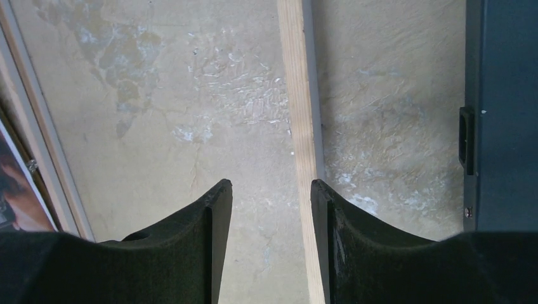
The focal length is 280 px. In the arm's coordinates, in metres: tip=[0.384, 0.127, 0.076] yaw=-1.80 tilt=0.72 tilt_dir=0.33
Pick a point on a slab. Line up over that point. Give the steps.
Slab: at (501, 95)
Spot straight below the gripper: (297, 163)
Error right in the picture ~ 0.097 m
Error up in the picture ~ 0.050 m
Picture right, in the arm's axes = (cos(yaw), sin(yaw)) = (cos(-1.80), sin(-1.80)) = (-0.227, -0.974)
Picture up, in the arm's axes = (-sin(yaw), cos(yaw)) = (0.974, -0.227)
Move = error right * picture right + error up * picture up = 0.097 * (-0.227, -0.974) + 0.050 * (0.974, -0.227) = (0.027, -0.106) m
Target = tip + move = (0.384, 0.127) + (0.027, -0.106) = (0.411, 0.021) m
Distance to move = sqrt(0.027**2 + (-0.106)**2) = 0.109 m
Lined up already (within 0.02 m)? 0.109 >= 0.02, so no
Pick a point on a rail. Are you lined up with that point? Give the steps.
Rail: at (298, 95)
Spot straight below the gripper: (297, 163)
Error right in the picture ~ 0.000 m
Error up in the picture ~ 0.045 m
Picture right, in the arm's axes = (cos(yaw), sin(yaw)) = (cos(-1.80), sin(-1.80)) = (-0.227, -0.974)
Picture up, in the arm's axes = (-sin(yaw), cos(yaw)) = (0.974, -0.227)
Move = error right * picture right + error up * picture up = 0.000 * (-0.227, -0.974) + 0.045 * (0.974, -0.227) = (0.044, -0.010) m
Target = tip + move = (0.384, 0.127) + (0.044, -0.010) = (0.428, 0.117) m
Distance to move = sqrt(0.044**2 + (-0.010)**2) = 0.045 m
Lined up (within 0.02 m)? 0.045 >= 0.02, so no
